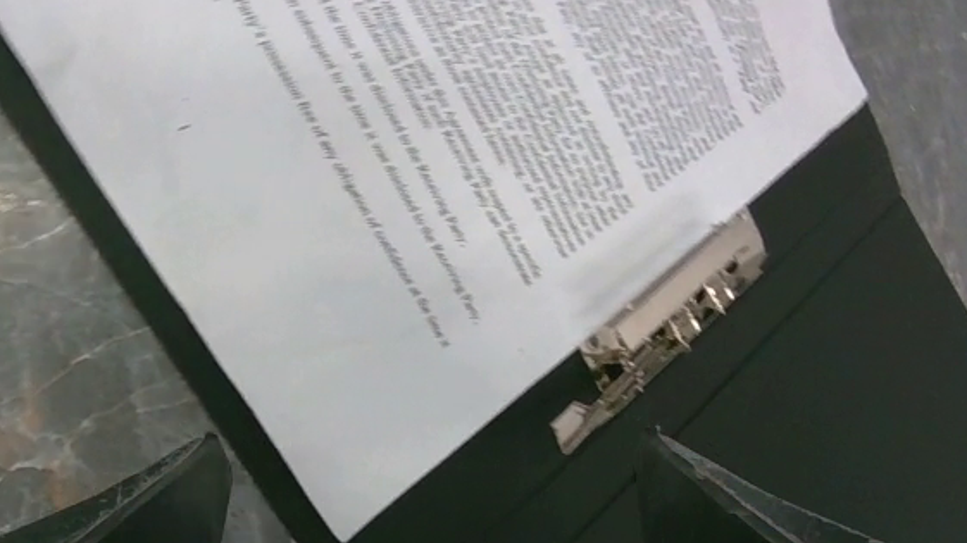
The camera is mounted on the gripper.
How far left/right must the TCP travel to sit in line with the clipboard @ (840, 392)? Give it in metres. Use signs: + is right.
0.16
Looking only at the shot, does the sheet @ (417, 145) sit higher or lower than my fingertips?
Higher
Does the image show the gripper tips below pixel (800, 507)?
Nope
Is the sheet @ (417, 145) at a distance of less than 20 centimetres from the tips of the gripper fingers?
Yep
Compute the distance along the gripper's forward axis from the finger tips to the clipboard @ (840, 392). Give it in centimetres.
10
